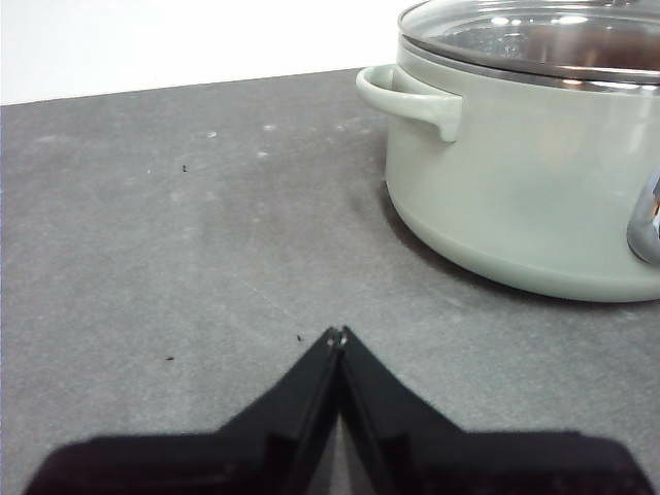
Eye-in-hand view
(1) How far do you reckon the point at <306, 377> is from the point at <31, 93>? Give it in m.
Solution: 0.712 m
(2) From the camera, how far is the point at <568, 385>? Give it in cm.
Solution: 23.9 cm
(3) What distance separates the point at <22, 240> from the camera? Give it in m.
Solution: 0.363 m
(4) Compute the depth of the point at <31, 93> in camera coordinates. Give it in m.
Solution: 0.633 m
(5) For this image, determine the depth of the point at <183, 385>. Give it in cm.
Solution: 24.7 cm
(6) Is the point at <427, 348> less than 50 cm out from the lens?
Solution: Yes
